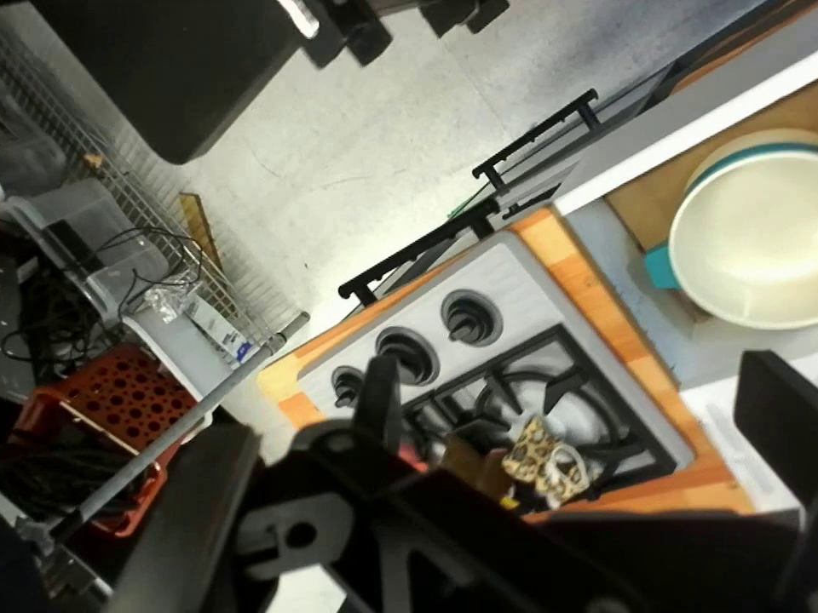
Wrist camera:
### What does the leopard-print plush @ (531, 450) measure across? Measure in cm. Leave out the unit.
4.2

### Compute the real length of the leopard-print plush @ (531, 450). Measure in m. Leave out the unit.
0.060

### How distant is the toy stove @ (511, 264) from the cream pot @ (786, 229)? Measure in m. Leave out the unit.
0.191

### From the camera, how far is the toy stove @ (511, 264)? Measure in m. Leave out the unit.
0.429

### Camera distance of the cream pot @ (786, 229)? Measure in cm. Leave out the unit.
43.1

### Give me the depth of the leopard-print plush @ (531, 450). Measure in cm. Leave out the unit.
46.4

